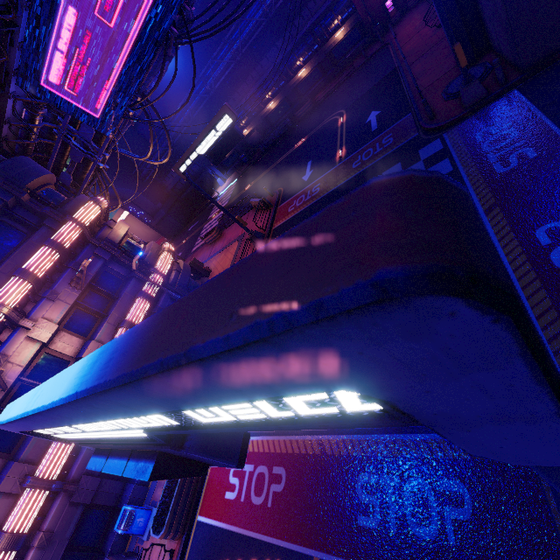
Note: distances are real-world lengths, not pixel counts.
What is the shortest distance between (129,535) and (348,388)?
17.0 metres

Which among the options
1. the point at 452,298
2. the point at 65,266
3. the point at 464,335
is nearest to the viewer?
the point at 452,298

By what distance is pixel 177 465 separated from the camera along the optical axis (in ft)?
8.14

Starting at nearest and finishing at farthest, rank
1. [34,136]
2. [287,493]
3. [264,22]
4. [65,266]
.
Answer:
[287,493], [65,266], [34,136], [264,22]

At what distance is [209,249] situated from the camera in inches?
1117

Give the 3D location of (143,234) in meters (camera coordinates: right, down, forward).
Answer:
(-25.69, -8.51, 52.88)

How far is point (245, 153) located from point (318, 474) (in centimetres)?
3975

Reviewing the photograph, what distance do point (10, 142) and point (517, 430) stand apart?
82.4ft

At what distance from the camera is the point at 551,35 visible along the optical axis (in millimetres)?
9992

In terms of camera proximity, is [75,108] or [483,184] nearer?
[483,184]

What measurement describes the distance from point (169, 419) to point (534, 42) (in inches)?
636

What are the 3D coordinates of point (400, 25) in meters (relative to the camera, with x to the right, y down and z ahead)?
(10.86, -22.94, 25.27)

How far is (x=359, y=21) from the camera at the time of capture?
28125 millimetres

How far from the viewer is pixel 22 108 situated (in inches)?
650

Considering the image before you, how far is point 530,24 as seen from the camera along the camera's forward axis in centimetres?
988

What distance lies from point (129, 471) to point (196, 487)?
10.6 meters

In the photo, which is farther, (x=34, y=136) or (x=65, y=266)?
(x=34, y=136)

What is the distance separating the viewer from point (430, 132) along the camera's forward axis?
13406 mm

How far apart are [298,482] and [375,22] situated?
124ft

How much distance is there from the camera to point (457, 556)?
208 inches

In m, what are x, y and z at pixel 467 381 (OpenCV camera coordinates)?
(0.33, 0.18, 0.49)

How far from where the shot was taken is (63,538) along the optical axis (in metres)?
10.6

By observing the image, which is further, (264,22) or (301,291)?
(264,22)
